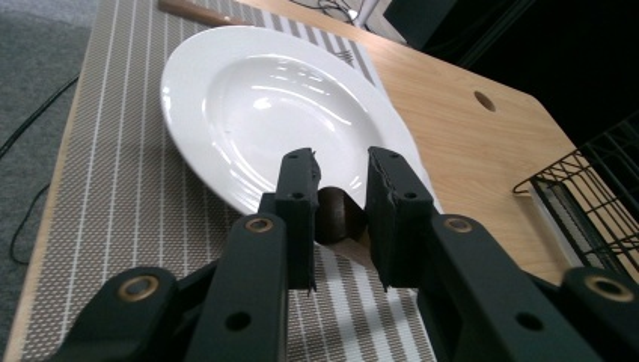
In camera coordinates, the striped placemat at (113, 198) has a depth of 19 cm.
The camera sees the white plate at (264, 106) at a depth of 28 cm.
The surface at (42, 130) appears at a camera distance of 87 cm.
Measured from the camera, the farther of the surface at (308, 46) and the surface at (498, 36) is the surface at (498, 36).
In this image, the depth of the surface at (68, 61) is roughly 102 cm.
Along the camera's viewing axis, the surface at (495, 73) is 161 cm out.
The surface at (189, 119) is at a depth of 20 cm.
